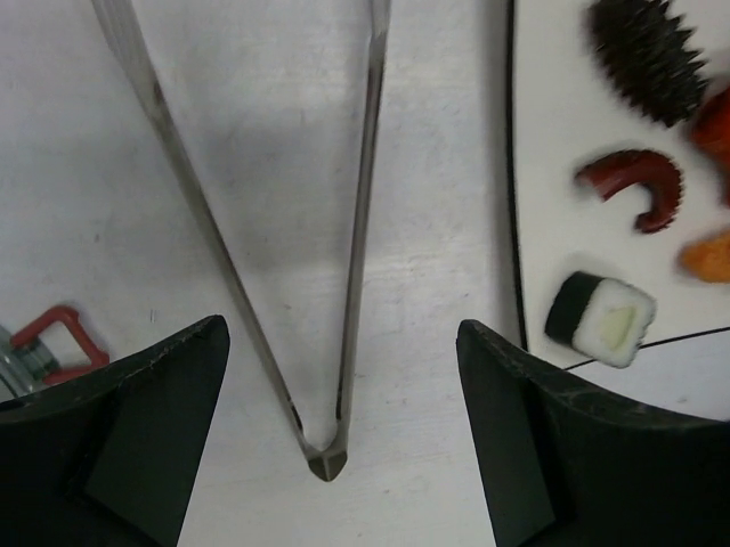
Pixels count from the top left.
Point (191, 399) appears at a camera distance of 4.7 inches.
The camera depth at point (711, 95) is 8.8 inches.
Point (183, 369) lies at roughly 4.5 inches from the camera.
